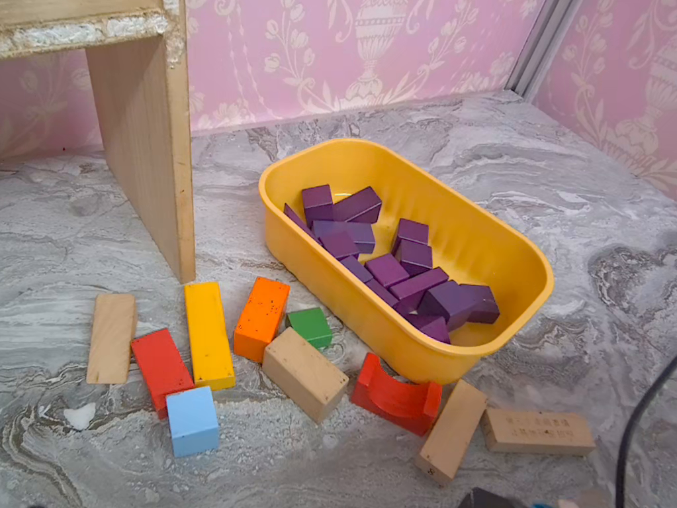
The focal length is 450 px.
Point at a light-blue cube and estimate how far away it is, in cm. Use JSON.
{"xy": [193, 413], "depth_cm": 29.1}
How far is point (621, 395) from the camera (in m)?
0.369
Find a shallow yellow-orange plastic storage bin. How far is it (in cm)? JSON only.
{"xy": [484, 253], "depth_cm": 41.7}
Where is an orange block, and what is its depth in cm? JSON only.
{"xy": [268, 300], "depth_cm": 36.1}
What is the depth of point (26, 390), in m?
0.323
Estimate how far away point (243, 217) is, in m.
0.472
